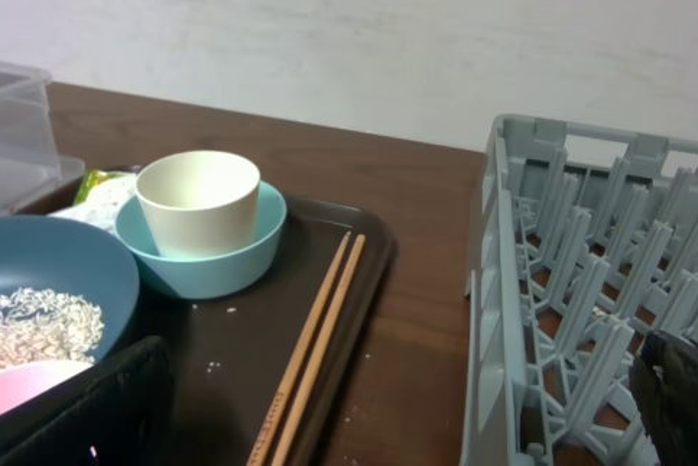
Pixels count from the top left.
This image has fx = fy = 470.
Prompt: Swiping the white cup near x=200, y=184 away from the gripper: right or left, from the camera's view?
Response: left

Prompt: Would lifting the black tray near x=244, y=340 straight up in the picture leave it on the right side of the image?
Response: no

Prompt: Cutting a strip off one side of this photo to lose the rice near x=35, y=326 but keep the white cup near x=200, y=184, which side should I cut, left or right?
Response: left

Prompt: A puck slides from the rice near x=35, y=326 horizontally toward the left border of the image. Will it go over the image's central vertical line?
Response: no

Prompt: Which vertical edge of the frame is the closest one to the light-blue bowl near x=203, y=278, left or right?
Response: left

